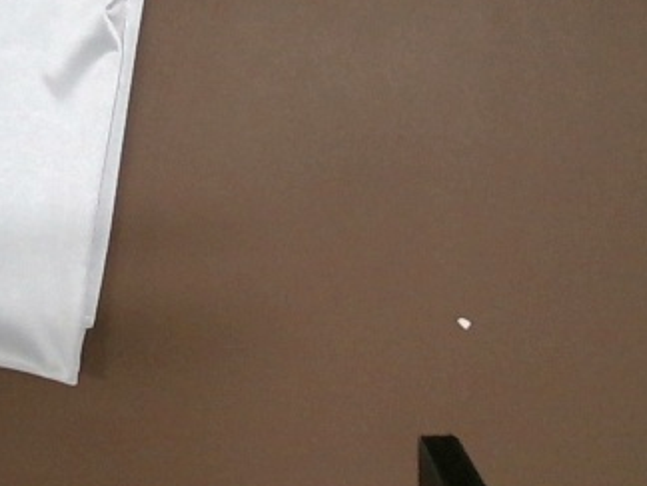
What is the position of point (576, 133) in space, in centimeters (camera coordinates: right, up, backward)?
(19.7, 8.8, -62.2)

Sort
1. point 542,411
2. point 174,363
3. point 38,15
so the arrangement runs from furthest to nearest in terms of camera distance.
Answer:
point 542,411
point 174,363
point 38,15

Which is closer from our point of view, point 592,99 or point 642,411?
point 592,99

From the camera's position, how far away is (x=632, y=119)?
0.63m

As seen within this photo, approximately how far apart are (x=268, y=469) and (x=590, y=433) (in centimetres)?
25.9

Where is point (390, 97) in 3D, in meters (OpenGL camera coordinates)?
(0.051, 0.114, -0.601)

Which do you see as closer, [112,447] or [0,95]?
[0,95]

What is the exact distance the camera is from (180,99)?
0.58m

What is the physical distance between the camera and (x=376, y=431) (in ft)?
2.09

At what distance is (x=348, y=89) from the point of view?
1.957 feet

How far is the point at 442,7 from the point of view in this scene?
59.6 centimetres

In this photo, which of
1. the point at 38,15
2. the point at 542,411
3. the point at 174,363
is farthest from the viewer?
the point at 542,411

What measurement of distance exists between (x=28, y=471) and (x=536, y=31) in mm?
528

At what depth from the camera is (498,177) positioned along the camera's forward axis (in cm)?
62.0

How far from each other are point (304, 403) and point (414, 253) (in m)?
0.15

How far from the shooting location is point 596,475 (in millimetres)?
664

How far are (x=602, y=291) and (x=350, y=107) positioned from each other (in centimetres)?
24.8

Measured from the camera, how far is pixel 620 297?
0.65m

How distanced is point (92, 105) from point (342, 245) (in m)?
0.22

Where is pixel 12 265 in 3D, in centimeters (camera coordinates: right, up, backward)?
(-23.9, -1.7, -57.8)

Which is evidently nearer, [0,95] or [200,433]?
[0,95]

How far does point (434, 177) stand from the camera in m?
0.61

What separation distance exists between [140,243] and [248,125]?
0.407 ft
